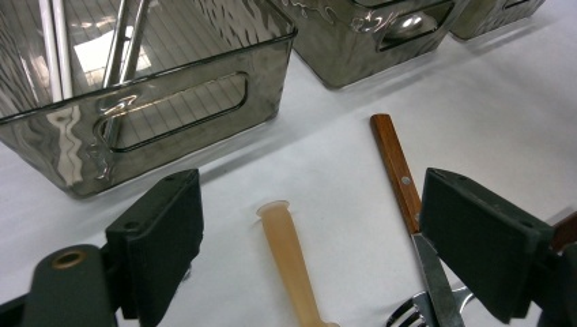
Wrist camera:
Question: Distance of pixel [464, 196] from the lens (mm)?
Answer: 79 millimeters.

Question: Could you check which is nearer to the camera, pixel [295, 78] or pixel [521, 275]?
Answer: Pixel [521, 275].

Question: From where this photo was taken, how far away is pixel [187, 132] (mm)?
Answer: 181 millimeters.

